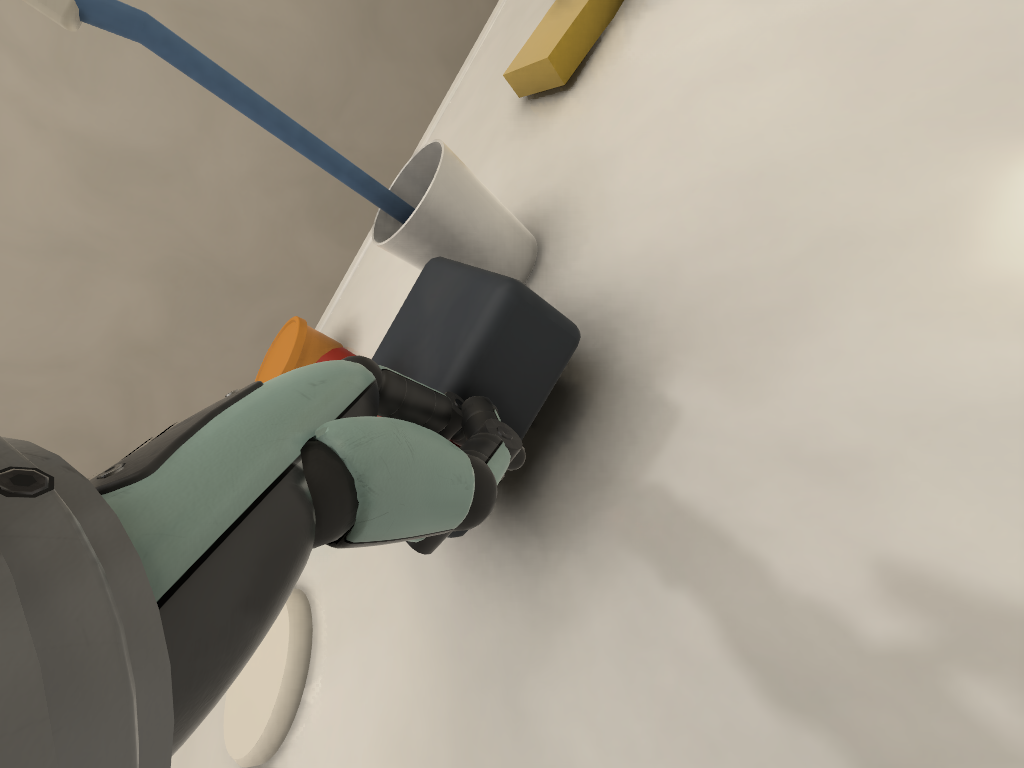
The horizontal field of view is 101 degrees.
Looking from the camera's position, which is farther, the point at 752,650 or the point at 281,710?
the point at 281,710

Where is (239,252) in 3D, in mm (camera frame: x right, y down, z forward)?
(-1129, -545, 1753)

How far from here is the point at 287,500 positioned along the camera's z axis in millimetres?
63

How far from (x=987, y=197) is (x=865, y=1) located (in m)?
0.121

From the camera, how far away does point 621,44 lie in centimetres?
30.7

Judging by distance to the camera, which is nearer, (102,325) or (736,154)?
(736,154)

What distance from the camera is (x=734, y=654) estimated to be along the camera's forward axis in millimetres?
128

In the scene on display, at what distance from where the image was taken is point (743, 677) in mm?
125

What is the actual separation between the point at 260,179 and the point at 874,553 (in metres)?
2.126

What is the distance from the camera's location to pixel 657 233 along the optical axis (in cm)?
21.4

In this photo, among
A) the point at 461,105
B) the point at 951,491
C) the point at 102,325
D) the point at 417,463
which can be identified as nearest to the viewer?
the point at 417,463

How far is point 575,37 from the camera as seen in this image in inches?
12.63

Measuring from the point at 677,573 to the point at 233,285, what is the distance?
2101 mm

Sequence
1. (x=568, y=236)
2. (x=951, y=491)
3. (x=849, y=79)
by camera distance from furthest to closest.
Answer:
(x=568, y=236)
(x=849, y=79)
(x=951, y=491)

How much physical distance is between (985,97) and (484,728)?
292mm

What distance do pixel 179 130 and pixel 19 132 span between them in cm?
42.3

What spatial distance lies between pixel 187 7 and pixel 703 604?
2.207 m

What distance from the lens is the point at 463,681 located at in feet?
0.635

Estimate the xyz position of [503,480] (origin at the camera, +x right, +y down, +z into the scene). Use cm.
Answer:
(-0.4, 5.1, 22.4)

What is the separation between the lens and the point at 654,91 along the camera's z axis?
259 millimetres

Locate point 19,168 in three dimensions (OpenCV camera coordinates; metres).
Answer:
(-1.593, -0.697, 1.369)

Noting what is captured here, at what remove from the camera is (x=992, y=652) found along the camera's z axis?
9.6cm

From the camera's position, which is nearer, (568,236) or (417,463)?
(417,463)
